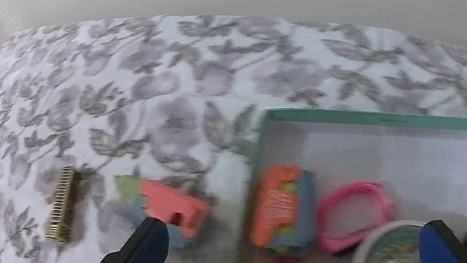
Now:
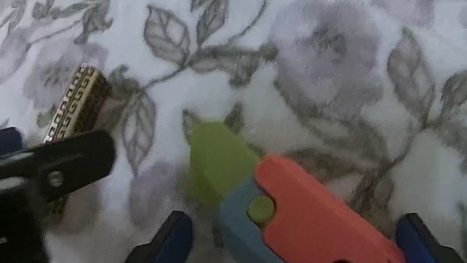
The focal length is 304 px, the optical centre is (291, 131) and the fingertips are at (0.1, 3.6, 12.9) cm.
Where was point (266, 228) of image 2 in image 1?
[147, 209]
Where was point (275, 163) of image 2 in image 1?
[146, 182]
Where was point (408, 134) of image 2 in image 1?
[212, 155]
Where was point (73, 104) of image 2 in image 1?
[64, 188]
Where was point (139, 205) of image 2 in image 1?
[102, 221]
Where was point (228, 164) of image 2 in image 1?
[129, 190]
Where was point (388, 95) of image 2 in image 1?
[201, 140]
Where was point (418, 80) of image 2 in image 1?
[219, 126]
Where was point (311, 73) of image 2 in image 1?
[165, 141]
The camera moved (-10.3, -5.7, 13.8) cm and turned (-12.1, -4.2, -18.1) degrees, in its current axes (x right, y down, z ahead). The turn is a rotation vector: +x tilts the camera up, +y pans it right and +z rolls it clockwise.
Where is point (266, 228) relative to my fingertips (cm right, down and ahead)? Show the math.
In image 1: (147, 209)
Lens distortion: significant, but it mostly cancels in the depth
With the camera's turn undone = (147, 209) rotated by (12.1, 4.2, 18.1) degrees = (169, 100)
Shift in y = 100 - 228 = -128 px
Pixels from centre = 100 - 131 = -31 px
Depth = (focal length · move down - pixels from centre · move ahead) / shift = (304 · (-5.7) - (-31) · 13.8) / (-128) = (-1732.8 - (-427.8)) / (-128) = -1305 / (-128) = 10.2 cm
Right of the camera ≈ -0.9 cm
Down from the camera ≈ 3.4 cm
Offset = (right, down, depth) - fingertips = (-0.9, 3.4, 10.2) - (0.1, 3.6, 12.9) = (-1.0, -0.2, -2.7) cm
Between the fingers? maybe
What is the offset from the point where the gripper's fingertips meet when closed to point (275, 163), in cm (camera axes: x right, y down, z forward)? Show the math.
In image 1: (146, 182)
Lens distortion: too large to triangulate
Estimated depth ≈ 11.2 cm
Right of the camera = (x - centre x) · depth / focal length = (275 - 291) · 11.2 / 304 = -0.6 cm
Down from the camera = (y - centre y) · depth / focal length = (163 - 131) · 11.2 / 304 = 1.2 cm
Offset = (right, down, depth) - fingertips = (-0.6, 1.2, 11.2) - (0.1, 3.6, 12.9) = (-0.7, -2.4, -1.7) cm
Between the fingers? no
